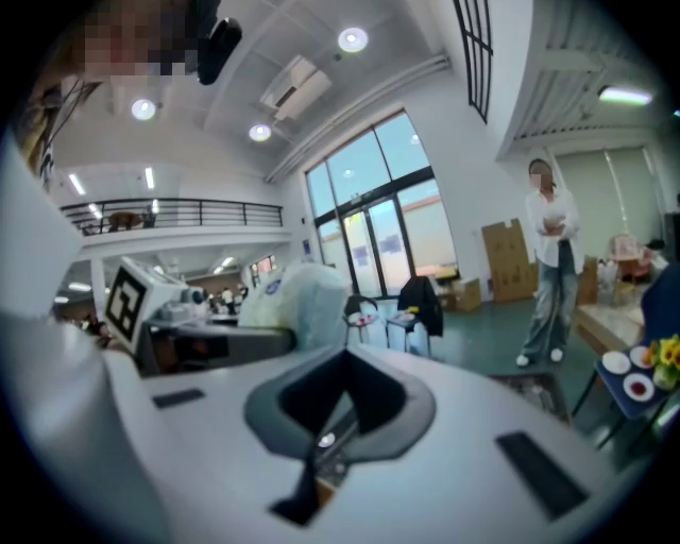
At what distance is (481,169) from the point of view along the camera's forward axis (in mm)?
1961

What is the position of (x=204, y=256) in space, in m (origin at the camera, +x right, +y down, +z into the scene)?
(-4.785, -0.321, 4.439)

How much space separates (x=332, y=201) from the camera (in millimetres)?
4153

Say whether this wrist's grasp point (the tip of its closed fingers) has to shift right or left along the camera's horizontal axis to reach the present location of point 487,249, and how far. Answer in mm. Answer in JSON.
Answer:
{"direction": "right", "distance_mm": 2194}

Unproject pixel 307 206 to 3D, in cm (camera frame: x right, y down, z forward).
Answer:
(-108.3, -173.4, 445.0)

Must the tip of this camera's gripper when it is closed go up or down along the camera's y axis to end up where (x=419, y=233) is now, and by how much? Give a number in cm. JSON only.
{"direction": "up", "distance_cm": 71.4}

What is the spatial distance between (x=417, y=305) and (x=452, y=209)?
6.591ft

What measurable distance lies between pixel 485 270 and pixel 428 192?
1.776 meters

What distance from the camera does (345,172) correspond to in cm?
381.0

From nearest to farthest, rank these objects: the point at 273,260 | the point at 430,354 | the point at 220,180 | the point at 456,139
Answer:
the point at 430,354 → the point at 456,139 → the point at 220,180 → the point at 273,260

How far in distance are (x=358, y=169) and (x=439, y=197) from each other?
2.031 meters

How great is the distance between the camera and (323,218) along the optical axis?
4345 mm

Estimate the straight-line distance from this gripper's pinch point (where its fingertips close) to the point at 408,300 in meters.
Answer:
1.739

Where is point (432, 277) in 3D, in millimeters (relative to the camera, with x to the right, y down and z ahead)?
(1697, 228, 2849)

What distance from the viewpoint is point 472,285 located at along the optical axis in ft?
6.619

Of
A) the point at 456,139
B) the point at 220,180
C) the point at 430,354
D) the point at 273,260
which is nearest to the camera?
the point at 430,354

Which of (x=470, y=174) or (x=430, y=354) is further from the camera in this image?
(x=470, y=174)

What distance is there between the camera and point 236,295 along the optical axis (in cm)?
740.9

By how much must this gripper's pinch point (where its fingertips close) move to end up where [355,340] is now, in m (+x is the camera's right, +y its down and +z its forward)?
(0.159, 1.006, 2.040)

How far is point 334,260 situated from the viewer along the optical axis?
14.309 feet

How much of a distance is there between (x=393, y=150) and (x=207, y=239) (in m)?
4.709

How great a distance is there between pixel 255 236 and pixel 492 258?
5.178 meters

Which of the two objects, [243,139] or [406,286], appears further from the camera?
[243,139]

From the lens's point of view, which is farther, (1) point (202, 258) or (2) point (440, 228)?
(1) point (202, 258)

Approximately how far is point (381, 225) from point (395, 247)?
0.570 meters

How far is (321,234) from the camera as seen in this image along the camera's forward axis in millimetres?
4516

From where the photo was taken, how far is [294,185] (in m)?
4.544
